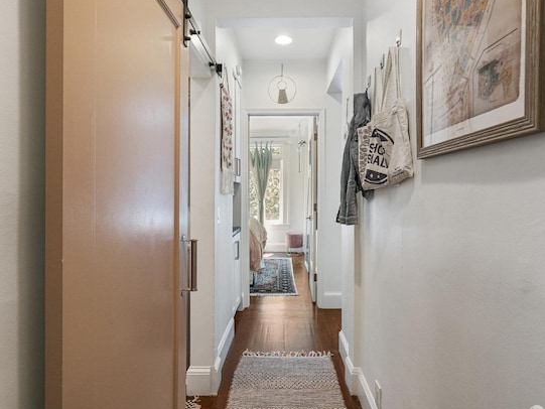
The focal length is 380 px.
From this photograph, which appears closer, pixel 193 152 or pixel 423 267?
pixel 423 267

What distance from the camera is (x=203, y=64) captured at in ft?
7.13

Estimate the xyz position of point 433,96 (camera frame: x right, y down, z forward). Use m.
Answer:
(0.50, -0.33, 1.16)

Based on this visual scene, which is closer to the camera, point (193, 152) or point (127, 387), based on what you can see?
point (127, 387)

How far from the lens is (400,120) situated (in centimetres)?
143

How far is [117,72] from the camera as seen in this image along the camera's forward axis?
3.07 ft

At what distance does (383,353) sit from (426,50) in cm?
132

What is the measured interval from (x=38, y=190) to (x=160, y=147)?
0.51 metres

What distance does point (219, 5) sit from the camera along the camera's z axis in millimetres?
2326

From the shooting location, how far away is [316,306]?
4158mm

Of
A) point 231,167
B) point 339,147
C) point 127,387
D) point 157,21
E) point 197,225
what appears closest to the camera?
point 127,387

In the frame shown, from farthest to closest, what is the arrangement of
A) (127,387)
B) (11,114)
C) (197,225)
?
(197,225) > (127,387) > (11,114)

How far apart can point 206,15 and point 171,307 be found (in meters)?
1.81

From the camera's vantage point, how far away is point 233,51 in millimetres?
3223

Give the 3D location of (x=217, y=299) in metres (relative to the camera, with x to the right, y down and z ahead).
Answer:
(-0.37, 0.63, 2.49)

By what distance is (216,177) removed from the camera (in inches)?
93.6

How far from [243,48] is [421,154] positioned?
2.84 metres

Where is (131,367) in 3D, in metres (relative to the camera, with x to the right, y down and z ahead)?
(-0.39, 0.45, 1.03)

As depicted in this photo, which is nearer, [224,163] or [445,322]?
[445,322]

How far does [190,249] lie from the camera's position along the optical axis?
5.04ft

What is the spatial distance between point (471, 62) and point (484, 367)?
731 mm

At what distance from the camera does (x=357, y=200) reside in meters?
2.25

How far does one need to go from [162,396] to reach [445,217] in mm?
1092
